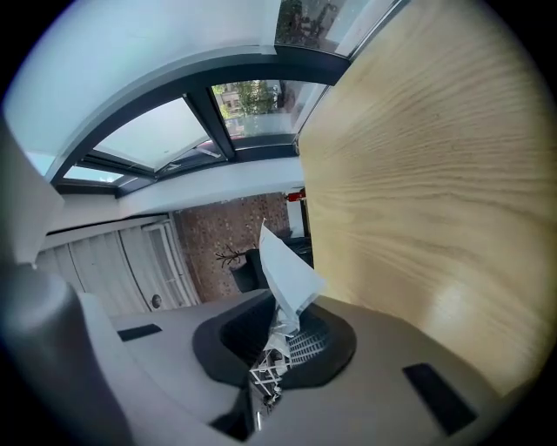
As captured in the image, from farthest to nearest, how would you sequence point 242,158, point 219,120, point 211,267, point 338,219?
point 211,267 → point 242,158 → point 219,120 → point 338,219

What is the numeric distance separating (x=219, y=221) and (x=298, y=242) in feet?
4.823

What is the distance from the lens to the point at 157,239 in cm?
196.3

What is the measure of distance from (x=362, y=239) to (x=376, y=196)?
0.208 ft

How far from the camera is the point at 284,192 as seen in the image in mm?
2402

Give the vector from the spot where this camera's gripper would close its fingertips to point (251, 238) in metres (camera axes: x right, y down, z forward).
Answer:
(-0.513, 0.192, 2.312)

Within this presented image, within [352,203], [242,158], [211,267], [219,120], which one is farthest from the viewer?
[211,267]

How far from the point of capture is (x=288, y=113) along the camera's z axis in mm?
879

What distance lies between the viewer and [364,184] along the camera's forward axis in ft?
0.465

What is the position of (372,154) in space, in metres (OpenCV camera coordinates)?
(0.101, -0.077, 0.117)

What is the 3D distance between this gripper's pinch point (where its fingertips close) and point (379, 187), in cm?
14.8

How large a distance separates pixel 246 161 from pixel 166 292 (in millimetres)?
2695

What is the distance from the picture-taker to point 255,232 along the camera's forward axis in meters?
2.413

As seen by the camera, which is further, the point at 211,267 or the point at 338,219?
the point at 211,267

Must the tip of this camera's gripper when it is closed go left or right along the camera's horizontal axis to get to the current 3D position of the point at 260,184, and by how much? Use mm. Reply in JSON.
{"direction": "left", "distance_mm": 176}

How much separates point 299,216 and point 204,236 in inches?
73.17

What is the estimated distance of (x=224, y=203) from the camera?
2263mm

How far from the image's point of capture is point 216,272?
2.402 meters

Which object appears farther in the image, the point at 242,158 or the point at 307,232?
the point at 307,232

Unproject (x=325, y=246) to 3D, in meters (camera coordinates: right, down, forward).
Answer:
(0.103, 0.048, 0.290)

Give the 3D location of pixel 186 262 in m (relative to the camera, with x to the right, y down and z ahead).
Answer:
(-1.875, 0.754, 2.285)

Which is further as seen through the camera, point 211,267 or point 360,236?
point 211,267

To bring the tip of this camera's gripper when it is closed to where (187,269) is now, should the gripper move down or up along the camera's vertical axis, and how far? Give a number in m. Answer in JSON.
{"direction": "down", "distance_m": 0.838}

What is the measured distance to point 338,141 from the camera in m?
0.166

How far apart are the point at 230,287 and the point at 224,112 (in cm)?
278.6

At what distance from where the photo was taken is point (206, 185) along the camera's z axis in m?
1.150

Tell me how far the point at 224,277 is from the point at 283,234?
147.0cm
